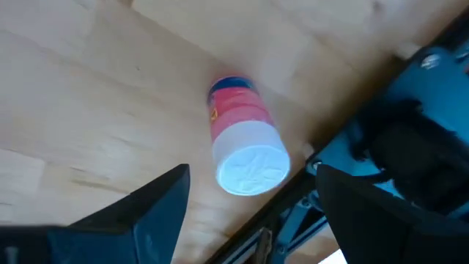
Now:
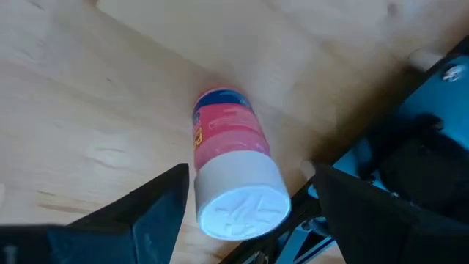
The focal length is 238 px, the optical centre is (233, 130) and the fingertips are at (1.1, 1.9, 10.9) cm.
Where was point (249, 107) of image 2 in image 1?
[255, 90]
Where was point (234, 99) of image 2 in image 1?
[242, 83]
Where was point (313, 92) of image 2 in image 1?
[310, 80]
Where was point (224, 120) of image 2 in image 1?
[235, 100]
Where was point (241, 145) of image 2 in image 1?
[249, 117]
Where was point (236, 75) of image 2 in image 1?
[243, 64]
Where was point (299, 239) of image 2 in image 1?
[299, 215]
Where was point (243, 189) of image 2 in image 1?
[251, 148]
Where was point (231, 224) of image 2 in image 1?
[242, 180]
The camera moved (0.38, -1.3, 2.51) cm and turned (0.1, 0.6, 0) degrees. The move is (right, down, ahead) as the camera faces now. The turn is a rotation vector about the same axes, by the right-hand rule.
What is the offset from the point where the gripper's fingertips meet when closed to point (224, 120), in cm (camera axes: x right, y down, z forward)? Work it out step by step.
In image 1: (235, 100)
Lens distortion: small
Corrected for the turn = (235, 100) rotated by (-0.1, -0.6, 0) degrees = (233, 100)
Disparity in y = 100 - 120 = -20 px
Pixels from centre = 100 - 130 = -30 px
Depth = (focal length * move down - pixels from centre * move ahead) / disparity = (238 * (-1.3) - (-30) * 2.51) / (-20) = (-309.4 - (-75.3)) / (-20) = -234.1 / (-20) = 11.7 cm
Right of the camera = (x - centre x) * depth / focal length = (224 - 233) * 11.7 / 238 = -0.4 cm
Down from the camera = (y - centre y) * depth / focal length = (120 - 130) * 11.7 / 238 = -0.5 cm
Offset = (right, down, depth) - fingertips = (-0.4, -0.5, 11.7) - (1.1, 1.9, 10.9) = (-1.5, -2.4, 0.8) cm
Would closing now pinch that exact spot? no
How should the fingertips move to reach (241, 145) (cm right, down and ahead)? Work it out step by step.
In image 1: (249, 117)
Lens distortion: small
Corrected for the turn = (249, 117) rotated by (-0.1, -0.6, 0) degrees = (246, 117)
Disparity in y = 117 - 145 = -28 px
Pixels from centre = 117 - 130 = -13 px
Depth = (focal length * move down - pixels from centre * move ahead) / disparity = (238 * (-1.3) - (-13) * 2.51) / (-28) = (-309.4 - (-32.63)) / (-28) = -276.77 / (-28) = 9.9 cm
Right of the camera = (x - centre x) * depth / focal length = (241 - 233) * 9.9 / 238 = 0.3 cm
Down from the camera = (y - centre y) * depth / focal length = (145 - 130) * 9.9 / 238 = 0.6 cm
Offset = (right, down, depth) - fingertips = (0.3, 0.6, 9.9) - (1.1, 1.9, 10.9) = (-0.8, -1.3, -1.0) cm
Would closing now pinch that exact spot? maybe
